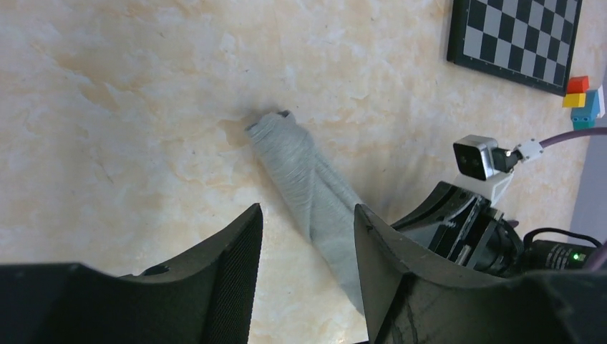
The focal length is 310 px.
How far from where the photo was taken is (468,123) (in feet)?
1.510

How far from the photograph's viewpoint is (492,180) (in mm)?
311

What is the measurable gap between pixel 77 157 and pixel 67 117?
30 millimetres

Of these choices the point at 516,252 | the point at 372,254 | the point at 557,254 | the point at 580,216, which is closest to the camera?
the point at 372,254

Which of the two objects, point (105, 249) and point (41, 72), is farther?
point (105, 249)

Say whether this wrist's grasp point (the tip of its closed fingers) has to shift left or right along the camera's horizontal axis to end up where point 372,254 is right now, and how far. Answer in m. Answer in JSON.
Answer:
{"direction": "right", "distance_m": 0.021}

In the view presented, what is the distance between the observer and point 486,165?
1.009 feet

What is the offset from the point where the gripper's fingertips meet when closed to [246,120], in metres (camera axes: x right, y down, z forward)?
(-0.059, -0.068, 0.145)

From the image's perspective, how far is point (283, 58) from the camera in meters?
0.303

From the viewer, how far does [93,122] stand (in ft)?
0.770

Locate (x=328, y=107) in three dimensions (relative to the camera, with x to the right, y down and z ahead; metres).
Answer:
(0.022, -0.070, 0.337)

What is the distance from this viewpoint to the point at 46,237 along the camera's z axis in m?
0.230

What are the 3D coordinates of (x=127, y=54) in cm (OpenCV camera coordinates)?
(-14.2, -9.2, 24.0)

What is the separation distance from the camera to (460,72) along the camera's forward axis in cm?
43.6

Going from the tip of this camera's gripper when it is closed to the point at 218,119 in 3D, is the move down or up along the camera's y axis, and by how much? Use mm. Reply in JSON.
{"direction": "up", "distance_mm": 67}

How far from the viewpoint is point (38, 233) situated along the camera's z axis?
0.746 feet

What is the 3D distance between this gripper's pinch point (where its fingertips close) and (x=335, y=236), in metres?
0.169

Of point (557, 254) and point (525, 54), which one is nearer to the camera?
point (557, 254)

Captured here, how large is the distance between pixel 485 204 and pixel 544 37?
0.375 meters

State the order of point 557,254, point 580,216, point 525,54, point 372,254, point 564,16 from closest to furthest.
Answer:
point 372,254
point 557,254
point 525,54
point 564,16
point 580,216

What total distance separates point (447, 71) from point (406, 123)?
0.335 ft

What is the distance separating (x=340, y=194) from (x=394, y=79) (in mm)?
172

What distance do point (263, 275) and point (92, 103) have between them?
219mm

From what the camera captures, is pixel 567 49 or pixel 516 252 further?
pixel 567 49

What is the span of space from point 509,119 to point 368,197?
0.314m

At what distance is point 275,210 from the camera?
322mm

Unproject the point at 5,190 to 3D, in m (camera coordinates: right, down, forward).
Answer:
(-0.213, 0.013, 0.215)
